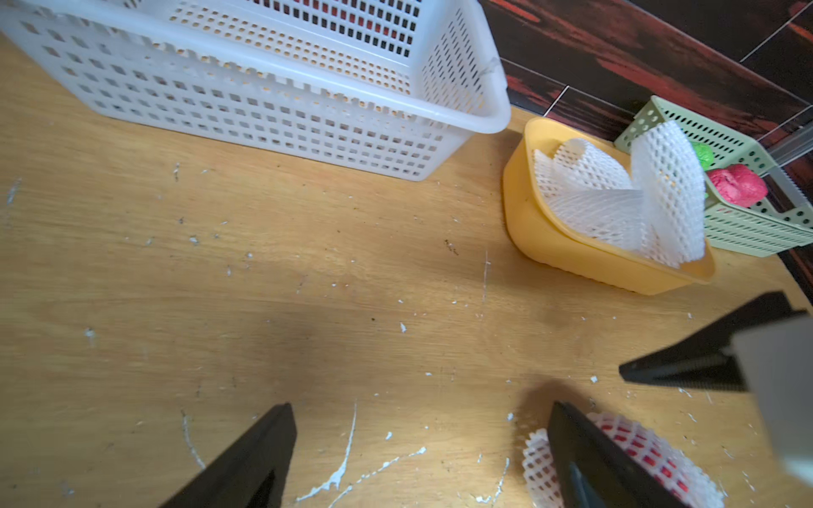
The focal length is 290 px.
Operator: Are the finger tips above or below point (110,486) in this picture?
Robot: above
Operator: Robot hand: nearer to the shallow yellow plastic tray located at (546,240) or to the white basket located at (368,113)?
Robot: white basket
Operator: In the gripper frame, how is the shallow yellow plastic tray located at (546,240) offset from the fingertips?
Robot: right: 0.127 m; down: 0.025 m; forward: 0.194 m
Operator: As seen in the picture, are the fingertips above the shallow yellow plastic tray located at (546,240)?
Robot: no
